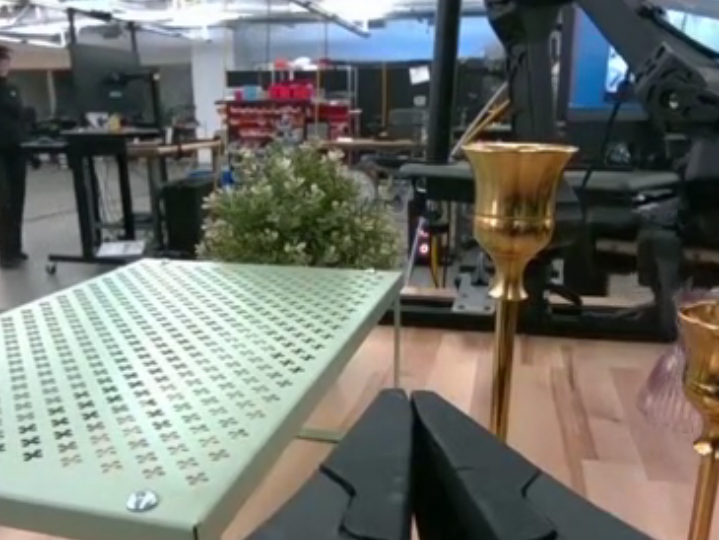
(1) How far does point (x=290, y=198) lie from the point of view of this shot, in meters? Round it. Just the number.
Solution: 0.60
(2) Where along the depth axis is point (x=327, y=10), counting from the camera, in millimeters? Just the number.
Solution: 4396
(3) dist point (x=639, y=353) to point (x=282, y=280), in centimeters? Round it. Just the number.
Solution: 41
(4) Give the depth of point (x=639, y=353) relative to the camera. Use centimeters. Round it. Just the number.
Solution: 66
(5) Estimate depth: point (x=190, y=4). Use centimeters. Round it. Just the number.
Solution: 441
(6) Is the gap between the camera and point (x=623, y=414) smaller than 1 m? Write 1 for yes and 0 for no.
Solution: 1
